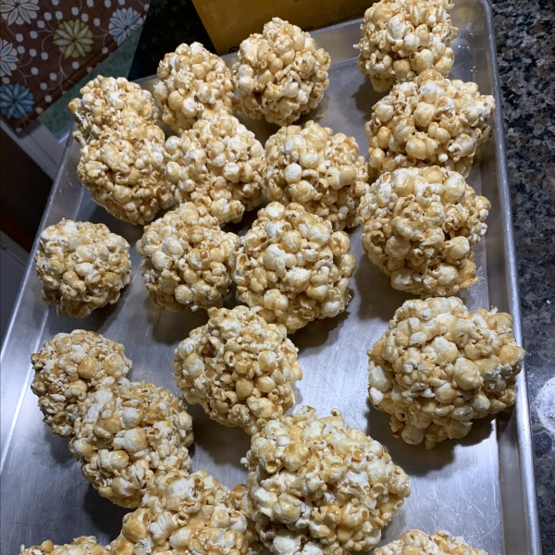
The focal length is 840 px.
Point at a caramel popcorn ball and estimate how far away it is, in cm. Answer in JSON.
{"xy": [442, 369], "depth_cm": 43.1}
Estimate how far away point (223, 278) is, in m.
0.492
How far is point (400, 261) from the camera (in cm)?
47.3
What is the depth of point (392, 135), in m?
0.489
